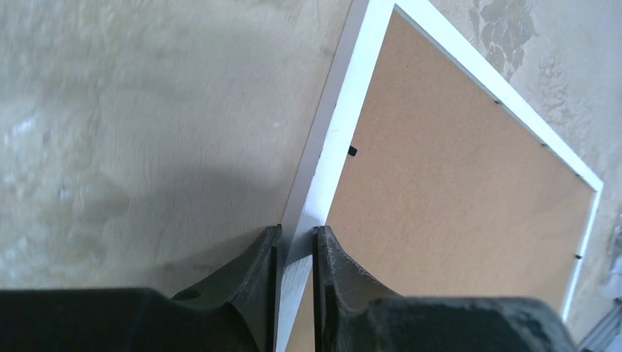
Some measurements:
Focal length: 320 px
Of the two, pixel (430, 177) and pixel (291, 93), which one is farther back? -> Pixel (430, 177)
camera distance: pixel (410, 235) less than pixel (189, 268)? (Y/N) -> N
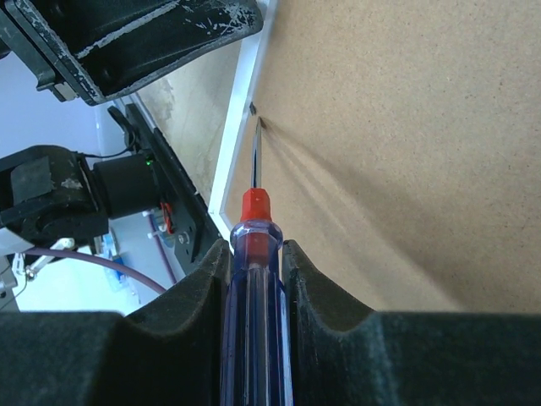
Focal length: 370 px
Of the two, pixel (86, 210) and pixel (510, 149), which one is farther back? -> Pixel (86, 210)
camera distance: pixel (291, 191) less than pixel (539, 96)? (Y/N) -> N
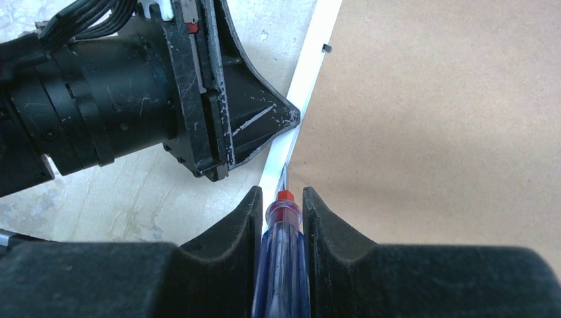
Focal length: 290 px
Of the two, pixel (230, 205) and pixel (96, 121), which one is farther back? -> Pixel (230, 205)
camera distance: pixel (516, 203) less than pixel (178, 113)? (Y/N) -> N
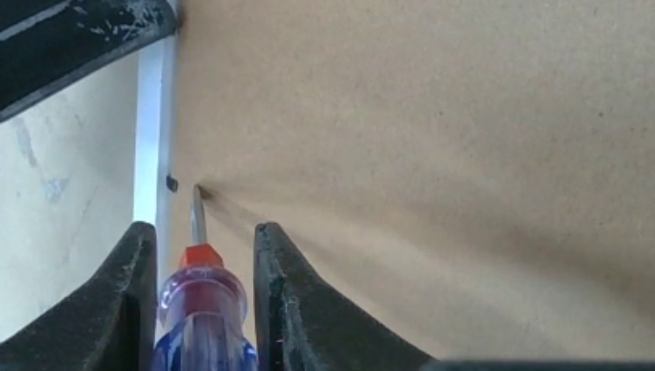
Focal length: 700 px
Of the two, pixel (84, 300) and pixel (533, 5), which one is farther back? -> Pixel (533, 5)
